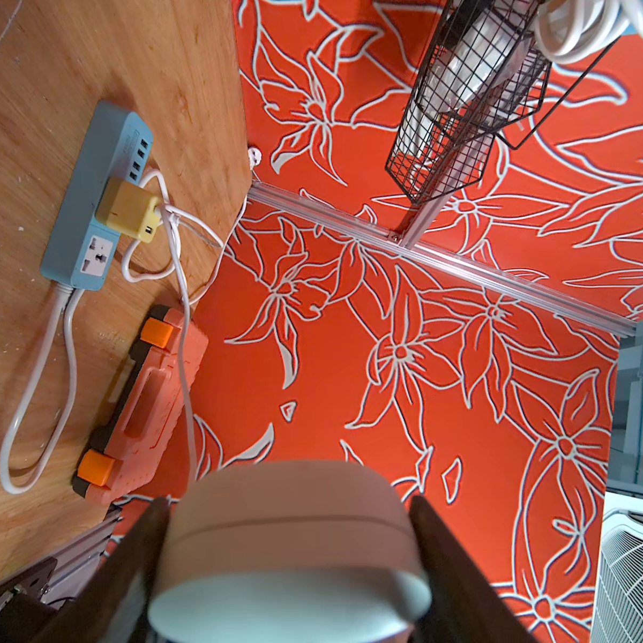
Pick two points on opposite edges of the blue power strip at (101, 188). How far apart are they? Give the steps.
True span ≈ 15.4 cm
Opposite edges: (68, 285), (129, 111)
Span in the image = sqrt((129 - 68)^2 + (285 - 111)^2) = 184 px
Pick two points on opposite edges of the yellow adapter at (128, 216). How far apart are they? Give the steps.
True span ≈ 4.1 cm
Opposite edges: (122, 233), (140, 188)
Span in the image = sqrt((140 - 122)^2 + (233 - 188)^2) = 48 px
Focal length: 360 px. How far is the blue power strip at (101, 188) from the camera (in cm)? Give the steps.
Depth = focal length * true span / span in the image = 360 * 15.4 / 184 = 30.1 cm
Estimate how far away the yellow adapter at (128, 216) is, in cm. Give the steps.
Depth = focal length * true span / span in the image = 360 * 4.1 / 48 = 30.7 cm
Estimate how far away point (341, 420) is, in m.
0.793
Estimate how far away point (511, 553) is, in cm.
72.8
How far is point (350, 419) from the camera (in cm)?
79.4
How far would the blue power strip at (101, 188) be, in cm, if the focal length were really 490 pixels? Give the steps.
Depth = focal length * true span / span in the image = 490 * 15.4 / 184 = 41.0 cm
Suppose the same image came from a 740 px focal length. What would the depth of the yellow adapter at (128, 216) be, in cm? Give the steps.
Depth = focal length * true span / span in the image = 740 * 4.1 / 48 = 63.2 cm
